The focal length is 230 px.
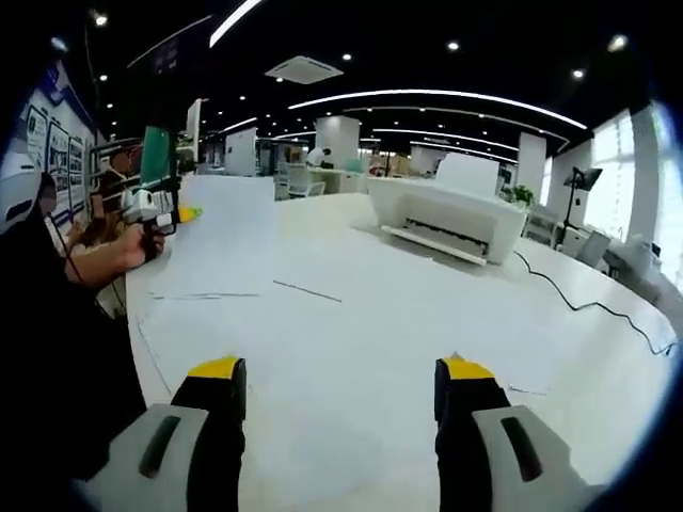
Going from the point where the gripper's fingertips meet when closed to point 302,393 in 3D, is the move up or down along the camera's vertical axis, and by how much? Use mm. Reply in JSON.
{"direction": "down", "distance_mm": 60}

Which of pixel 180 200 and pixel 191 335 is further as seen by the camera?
pixel 180 200

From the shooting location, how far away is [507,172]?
4437mm

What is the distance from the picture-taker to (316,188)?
3508 mm

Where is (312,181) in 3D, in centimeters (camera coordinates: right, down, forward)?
(-48.9, -132.9, 367.3)

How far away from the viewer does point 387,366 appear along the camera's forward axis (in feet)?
0.66

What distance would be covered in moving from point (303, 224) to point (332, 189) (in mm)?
3605

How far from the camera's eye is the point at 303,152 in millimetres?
5299

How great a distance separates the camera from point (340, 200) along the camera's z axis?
1.06m

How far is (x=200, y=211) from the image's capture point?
38.6 centimetres

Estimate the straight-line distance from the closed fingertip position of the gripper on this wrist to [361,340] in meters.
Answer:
0.11

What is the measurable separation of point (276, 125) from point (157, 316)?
20.175 feet

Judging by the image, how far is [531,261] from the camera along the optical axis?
0.51 m

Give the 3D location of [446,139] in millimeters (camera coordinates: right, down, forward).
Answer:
(2976, -3381, 5151)

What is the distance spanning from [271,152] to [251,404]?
5852mm

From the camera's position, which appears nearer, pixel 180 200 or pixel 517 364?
pixel 517 364

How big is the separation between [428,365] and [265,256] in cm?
34.0

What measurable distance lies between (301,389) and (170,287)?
10.78 inches

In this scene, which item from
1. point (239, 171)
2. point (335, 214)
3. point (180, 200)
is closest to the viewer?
point (180, 200)

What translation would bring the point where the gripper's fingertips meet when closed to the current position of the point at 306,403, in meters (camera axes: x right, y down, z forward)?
(-0.039, 0.065, 0.030)

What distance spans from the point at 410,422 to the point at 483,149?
6.87m

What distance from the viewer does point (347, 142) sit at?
18.170 feet

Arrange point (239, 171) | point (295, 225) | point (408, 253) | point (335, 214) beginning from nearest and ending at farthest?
point (408, 253)
point (295, 225)
point (335, 214)
point (239, 171)

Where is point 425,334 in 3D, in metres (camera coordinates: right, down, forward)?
(0.101, 0.090, 0.245)

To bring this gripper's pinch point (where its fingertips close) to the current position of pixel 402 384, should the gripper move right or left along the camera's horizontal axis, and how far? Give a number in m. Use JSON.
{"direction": "right", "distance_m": 0.046}

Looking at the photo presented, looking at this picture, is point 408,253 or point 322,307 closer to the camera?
point 322,307

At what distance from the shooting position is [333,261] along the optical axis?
16.35 inches
